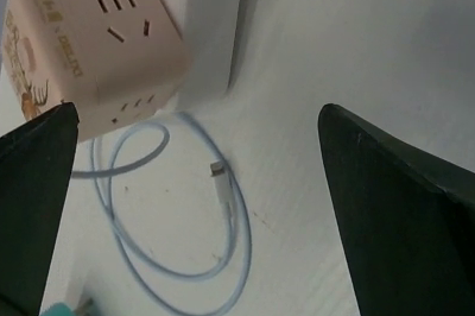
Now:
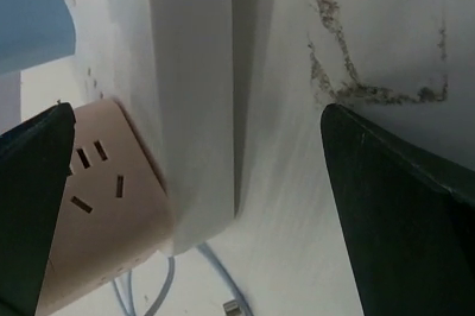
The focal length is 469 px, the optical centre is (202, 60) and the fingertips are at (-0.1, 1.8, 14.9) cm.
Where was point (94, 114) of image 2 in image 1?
out of view
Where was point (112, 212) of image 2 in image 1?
[139, 46]
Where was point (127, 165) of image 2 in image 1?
[152, 15]
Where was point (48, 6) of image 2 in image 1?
out of view
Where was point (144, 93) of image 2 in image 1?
out of view
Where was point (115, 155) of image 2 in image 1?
[142, 5]
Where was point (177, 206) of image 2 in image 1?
[190, 54]
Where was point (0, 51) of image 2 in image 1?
out of view
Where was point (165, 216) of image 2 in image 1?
[182, 61]
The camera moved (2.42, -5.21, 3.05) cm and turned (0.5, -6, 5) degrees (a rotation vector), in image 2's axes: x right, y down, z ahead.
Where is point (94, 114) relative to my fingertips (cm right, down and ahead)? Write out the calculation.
Same point in image 1: out of view, so can't triangulate
Estimated depth ~ 16.9 cm
Right of the camera = (x - centre x) * depth / focal length = (94 - 202) * 16.9 / 469 = -3.9 cm
Down from the camera = (y - centre y) * depth / focal length = (114 - 60) * 16.9 / 469 = 1.9 cm
From the fingertips = (right, down, depth) - fingertips = (-3.9, 1.9, 16.9) - (-0.1, 1.8, 14.9) = (-3.8, 0.1, 2.0) cm
Between the fingers? maybe
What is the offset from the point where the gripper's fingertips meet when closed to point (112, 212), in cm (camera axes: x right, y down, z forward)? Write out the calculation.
Same point in image 1: (139, 46)
Lens distortion: small
Corrected for the turn = (139, 46) rotated by (-0.5, 6, -5) degrees = (188, 54)
Parallax in y = 54 - 212 = -158 px
Pixels from centre = 54 - 60 = -6 px
Depth = (focal length * move down - pixels from centre * move ahead) / parallax = (469 * (-5.21) - (-6) * 3.05) / (-158) = (-2443.49 - (-18.3)) / (-158) = -2425.19 / (-158) = 15.3 cm
Right of the camera = (x - centre x) * depth / focal length = (112 - 202) * 15.3 / 469 = -2.9 cm
Down from the camera = (y - centre y) * depth / focal length = (212 - 60) * 15.3 / 469 = 5.0 cm
From the fingertips = (right, down, depth) - fingertips = (-2.9, 5.0, 15.3) - (-0.1, 1.8, 14.9) = (-2.8, 3.2, 0.4) cm
Between the fingers? no
